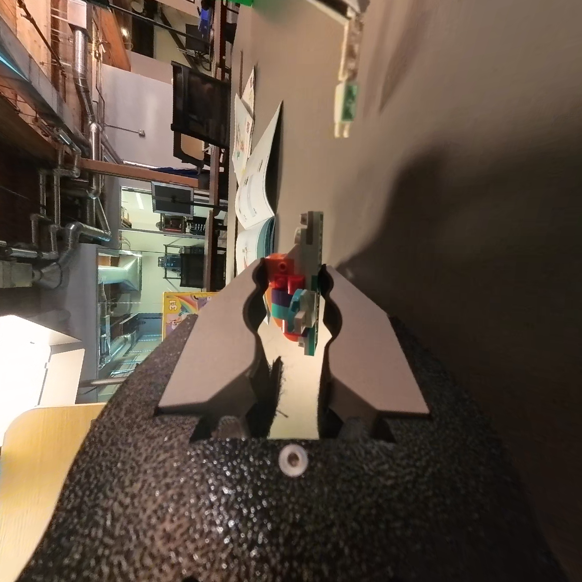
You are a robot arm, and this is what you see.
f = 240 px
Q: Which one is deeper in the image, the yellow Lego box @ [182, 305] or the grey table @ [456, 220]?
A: the yellow Lego box
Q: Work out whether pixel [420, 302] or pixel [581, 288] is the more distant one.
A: pixel [420, 302]
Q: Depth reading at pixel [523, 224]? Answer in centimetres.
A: ~6.9 centimeters
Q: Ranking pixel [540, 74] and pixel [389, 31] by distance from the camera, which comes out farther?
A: pixel [389, 31]
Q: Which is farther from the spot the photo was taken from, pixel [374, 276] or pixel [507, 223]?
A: pixel [374, 276]
